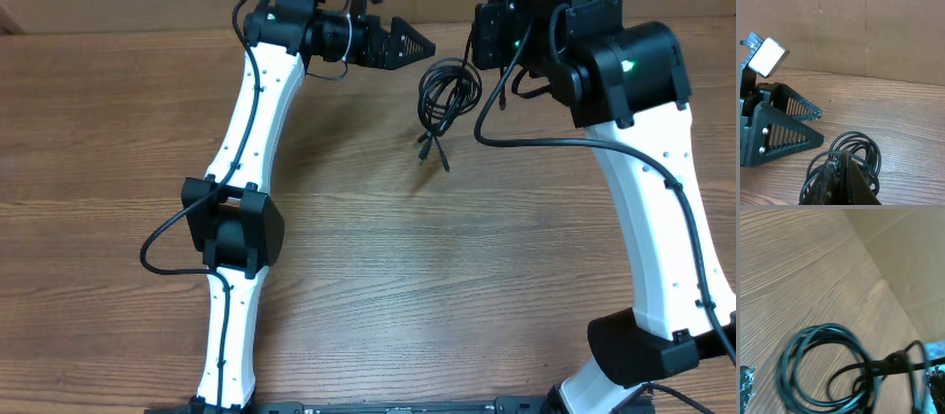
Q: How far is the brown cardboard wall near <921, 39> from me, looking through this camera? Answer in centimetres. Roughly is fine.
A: About 40 cm
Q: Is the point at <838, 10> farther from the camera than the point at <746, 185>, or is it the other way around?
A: The point at <746, 185>
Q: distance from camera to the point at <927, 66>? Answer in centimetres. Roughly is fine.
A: About 47 cm
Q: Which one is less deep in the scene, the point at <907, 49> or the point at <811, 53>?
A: The point at <907, 49>
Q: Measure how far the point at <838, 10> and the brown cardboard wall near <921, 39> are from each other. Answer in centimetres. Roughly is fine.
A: About 19 cm
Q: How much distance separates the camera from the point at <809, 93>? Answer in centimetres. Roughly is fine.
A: About 57 cm
